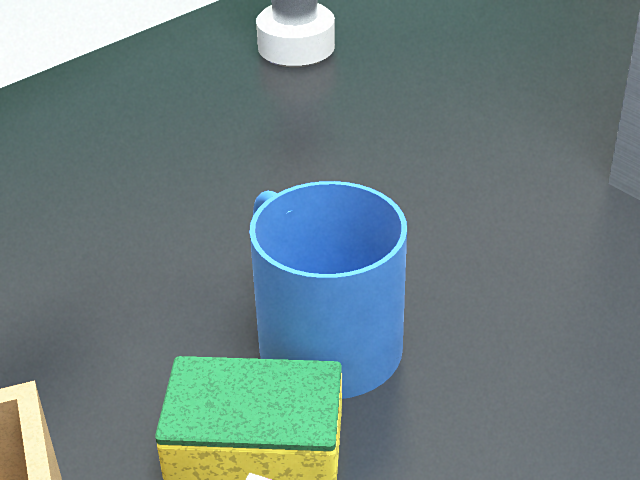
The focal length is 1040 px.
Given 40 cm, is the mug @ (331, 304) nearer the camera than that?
no

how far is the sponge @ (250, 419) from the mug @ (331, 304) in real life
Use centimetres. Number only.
7.5

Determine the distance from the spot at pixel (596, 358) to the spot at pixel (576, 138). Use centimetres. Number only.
24.5

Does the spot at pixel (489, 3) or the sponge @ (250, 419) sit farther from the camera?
spot at pixel (489, 3)

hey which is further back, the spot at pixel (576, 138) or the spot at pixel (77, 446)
spot at pixel (576, 138)

